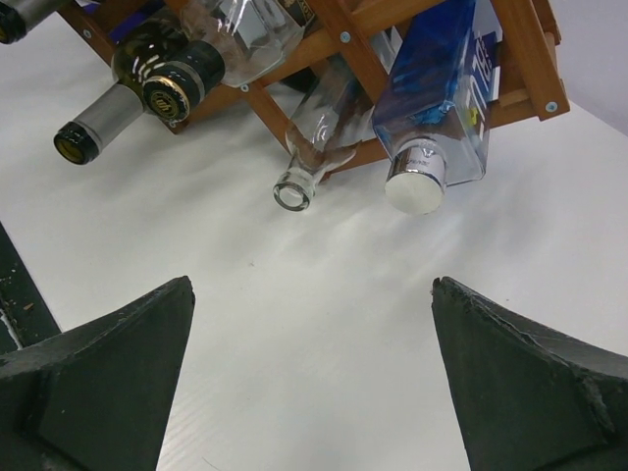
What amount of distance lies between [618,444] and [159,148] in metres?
0.430

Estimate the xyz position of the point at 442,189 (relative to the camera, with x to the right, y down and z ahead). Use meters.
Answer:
(0.072, -0.025, 0.236)

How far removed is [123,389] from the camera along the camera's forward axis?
0.095 meters

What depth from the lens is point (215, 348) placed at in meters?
0.309

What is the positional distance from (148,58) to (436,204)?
0.259 m

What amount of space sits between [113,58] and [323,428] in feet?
1.086

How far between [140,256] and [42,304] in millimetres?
76

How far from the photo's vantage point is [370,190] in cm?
43.6

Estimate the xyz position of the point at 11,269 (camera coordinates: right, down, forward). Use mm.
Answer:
(-230, 26, 321)

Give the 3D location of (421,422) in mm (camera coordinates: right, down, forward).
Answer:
(77, 134, 301)

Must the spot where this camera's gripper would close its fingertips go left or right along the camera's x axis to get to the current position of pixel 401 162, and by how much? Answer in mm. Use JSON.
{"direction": "right", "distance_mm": 51}

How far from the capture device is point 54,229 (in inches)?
13.70

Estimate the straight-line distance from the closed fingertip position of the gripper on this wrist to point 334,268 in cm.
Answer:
22.2

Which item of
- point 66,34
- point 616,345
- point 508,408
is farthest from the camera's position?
point 66,34

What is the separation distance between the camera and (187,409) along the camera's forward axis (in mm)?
281

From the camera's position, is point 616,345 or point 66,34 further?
point 66,34

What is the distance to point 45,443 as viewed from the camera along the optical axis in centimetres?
6.9

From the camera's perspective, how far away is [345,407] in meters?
0.299

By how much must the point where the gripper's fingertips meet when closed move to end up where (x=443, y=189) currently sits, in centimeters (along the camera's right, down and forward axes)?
(7.3, -4.3, 8.7)

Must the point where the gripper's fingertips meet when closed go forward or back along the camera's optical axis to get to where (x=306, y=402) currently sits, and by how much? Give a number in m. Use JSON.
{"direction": "forward", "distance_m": 0.147}

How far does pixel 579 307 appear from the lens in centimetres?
38.9

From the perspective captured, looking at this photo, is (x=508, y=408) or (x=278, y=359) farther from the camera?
(x=278, y=359)

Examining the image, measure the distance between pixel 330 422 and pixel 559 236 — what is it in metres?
0.317

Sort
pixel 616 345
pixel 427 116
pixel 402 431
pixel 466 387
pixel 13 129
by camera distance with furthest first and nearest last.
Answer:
pixel 13 129, pixel 616 345, pixel 402 431, pixel 427 116, pixel 466 387

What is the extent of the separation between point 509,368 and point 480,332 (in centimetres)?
1.6

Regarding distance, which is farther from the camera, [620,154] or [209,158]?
[620,154]

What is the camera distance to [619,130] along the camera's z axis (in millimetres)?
601
